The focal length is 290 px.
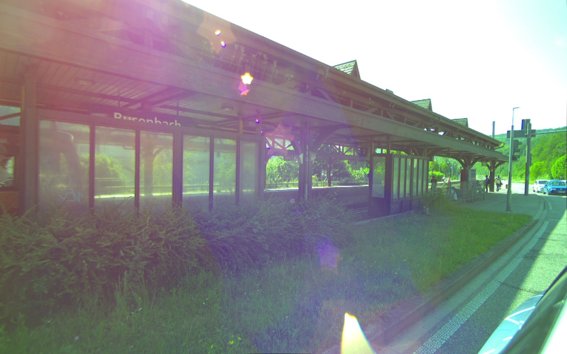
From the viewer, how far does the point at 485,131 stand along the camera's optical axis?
75.3ft

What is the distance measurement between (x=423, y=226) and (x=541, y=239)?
260cm

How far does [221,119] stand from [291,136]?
2148 millimetres

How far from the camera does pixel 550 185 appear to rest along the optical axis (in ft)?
97.5

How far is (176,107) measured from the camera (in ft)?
21.1

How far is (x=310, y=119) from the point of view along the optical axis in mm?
7519

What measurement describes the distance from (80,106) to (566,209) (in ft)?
65.3

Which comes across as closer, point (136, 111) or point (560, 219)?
point (136, 111)

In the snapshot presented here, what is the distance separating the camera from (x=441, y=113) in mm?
15990

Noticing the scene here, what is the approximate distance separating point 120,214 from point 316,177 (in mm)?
31518

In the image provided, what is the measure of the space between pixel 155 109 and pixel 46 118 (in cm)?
311

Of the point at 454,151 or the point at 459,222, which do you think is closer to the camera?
the point at 459,222

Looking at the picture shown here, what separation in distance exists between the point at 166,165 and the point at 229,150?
128cm

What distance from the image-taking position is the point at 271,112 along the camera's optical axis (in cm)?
667

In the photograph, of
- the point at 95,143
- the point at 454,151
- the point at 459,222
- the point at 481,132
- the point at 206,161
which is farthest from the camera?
the point at 481,132

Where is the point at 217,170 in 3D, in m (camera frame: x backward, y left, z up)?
(-5.50, 1.17, 0.06)

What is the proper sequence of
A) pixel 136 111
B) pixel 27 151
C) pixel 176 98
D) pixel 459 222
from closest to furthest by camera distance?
pixel 27 151
pixel 136 111
pixel 176 98
pixel 459 222

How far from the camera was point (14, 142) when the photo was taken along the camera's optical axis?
404 inches

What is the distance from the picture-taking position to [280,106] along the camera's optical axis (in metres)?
5.78

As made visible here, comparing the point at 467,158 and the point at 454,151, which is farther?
the point at 467,158

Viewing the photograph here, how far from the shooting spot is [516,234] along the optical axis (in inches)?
276

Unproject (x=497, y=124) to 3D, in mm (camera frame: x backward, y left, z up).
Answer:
(-49402, -36741, 8011)

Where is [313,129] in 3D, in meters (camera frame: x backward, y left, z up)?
(-9.30, -1.06, 1.35)
